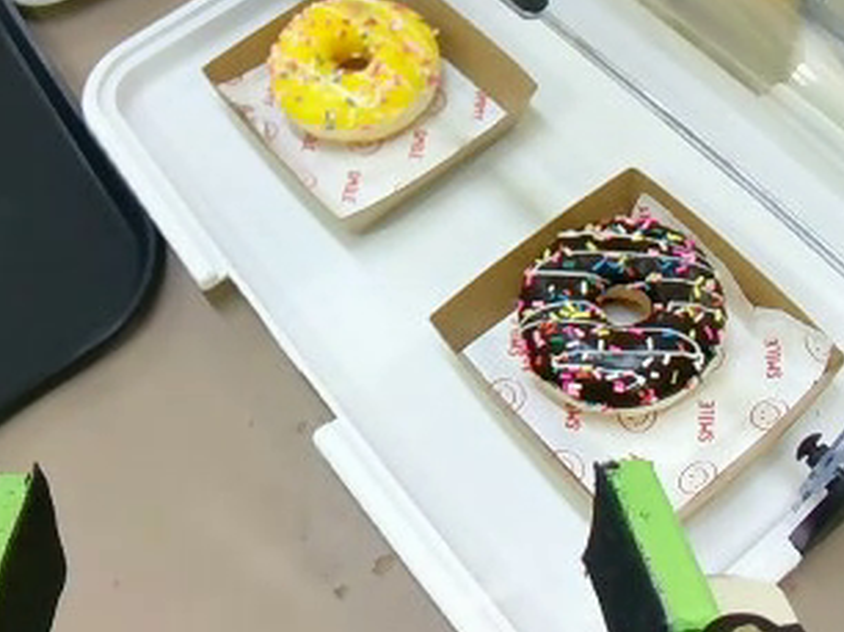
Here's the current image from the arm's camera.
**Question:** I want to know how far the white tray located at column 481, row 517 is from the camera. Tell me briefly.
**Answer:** The camera is 0.417 m from the white tray located at column 481, row 517.

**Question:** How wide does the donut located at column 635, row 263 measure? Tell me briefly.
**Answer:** I'd say 0.092 m.

